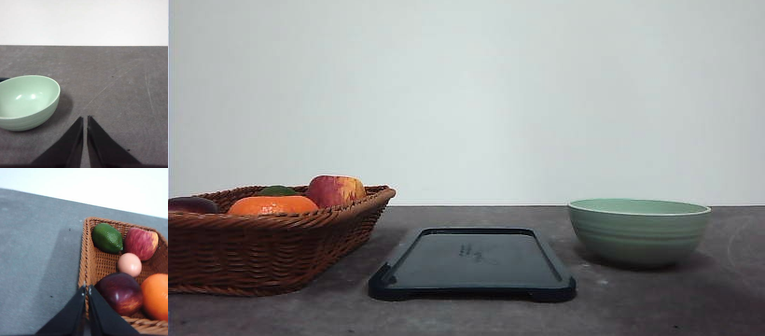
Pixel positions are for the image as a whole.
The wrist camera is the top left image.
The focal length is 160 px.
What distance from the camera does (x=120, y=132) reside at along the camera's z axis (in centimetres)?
28.2

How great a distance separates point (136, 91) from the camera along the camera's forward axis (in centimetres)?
39.3

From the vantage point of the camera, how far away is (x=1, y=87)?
32.2 centimetres

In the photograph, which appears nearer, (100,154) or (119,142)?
(100,154)

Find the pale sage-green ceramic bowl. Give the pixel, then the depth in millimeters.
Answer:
(20,101), 348 millimeters

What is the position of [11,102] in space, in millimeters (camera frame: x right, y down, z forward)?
(-153, 39, 336)

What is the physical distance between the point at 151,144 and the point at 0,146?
0.24 m

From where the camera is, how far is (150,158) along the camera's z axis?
0.24 m

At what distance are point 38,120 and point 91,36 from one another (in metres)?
0.52

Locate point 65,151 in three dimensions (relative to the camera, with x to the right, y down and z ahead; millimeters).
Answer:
(-9, 32, 76)

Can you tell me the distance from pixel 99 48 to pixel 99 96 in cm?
35.5

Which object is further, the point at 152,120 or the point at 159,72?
the point at 159,72

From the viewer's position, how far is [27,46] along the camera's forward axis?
2.277 ft

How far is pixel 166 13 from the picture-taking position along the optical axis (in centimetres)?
63.8

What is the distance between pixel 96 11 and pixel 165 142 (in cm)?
54.9

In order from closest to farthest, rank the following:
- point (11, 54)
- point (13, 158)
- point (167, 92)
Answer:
point (13, 158) < point (167, 92) < point (11, 54)

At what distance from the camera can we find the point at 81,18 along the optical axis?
65.3 centimetres

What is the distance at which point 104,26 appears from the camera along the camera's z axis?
2.195 feet
